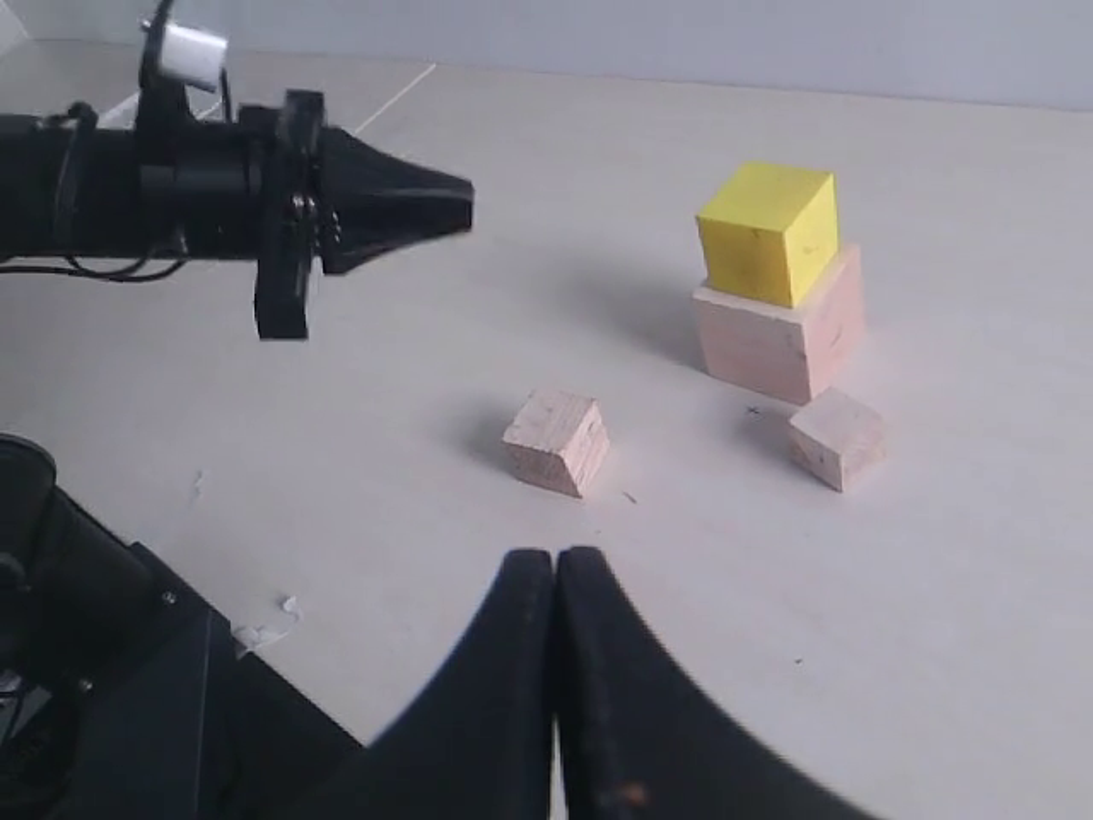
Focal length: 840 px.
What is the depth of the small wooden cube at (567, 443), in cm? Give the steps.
Physical span ≈ 7.0 cm
Opposite edges: (511, 425), (605, 456)
Apparent span = sqrt((605 - 511)^2 + (456 - 425)^2) = 99 px
Depth = focal length * physical span / apparent span = 840 * 7.0 / 99 = 59.4 cm
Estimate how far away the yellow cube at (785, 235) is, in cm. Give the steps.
Physical span ≈ 9.1 cm
Opposite edges: (696, 222), (837, 244)
Apparent span = sqrt((837 - 696)^2 + (244 - 222)^2) = 143 px
Depth = focal length * physical span / apparent span = 840 * 9.1 / 143 = 53.5 cm
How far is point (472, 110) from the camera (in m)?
1.031
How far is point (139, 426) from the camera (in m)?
0.791
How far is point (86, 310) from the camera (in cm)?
97.9
